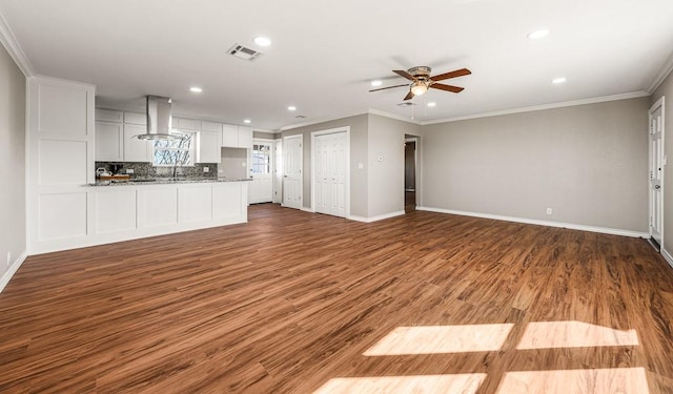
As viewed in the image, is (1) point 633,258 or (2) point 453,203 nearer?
(1) point 633,258

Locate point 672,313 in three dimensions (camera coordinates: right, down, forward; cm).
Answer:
(264, 92, 229)

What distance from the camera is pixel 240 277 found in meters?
3.07

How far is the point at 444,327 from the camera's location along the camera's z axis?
212 centimetres

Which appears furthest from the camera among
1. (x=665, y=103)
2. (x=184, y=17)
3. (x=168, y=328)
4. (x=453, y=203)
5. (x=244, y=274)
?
(x=453, y=203)

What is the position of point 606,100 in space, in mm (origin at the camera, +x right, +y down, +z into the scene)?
(4694, -1683, 5059)

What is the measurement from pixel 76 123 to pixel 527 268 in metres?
6.30

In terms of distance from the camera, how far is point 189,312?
7.63ft

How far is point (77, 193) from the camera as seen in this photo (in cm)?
422

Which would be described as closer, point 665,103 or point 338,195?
point 665,103

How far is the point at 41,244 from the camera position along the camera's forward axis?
3.95 m

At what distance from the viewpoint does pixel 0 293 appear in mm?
2670

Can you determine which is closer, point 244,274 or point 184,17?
point 184,17

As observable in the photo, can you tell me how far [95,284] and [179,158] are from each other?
16.5 feet

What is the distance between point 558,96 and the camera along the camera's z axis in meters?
5.04

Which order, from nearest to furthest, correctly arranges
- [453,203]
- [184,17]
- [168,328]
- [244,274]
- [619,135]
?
[168,328], [184,17], [244,274], [619,135], [453,203]

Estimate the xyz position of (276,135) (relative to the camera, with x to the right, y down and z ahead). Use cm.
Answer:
(-197, -202, 946)

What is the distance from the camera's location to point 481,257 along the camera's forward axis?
148 inches

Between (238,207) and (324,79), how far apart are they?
11.0 ft

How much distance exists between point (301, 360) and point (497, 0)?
116 inches

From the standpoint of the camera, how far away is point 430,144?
7.64 metres

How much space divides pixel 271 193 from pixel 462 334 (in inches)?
326

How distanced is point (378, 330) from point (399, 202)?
535 cm
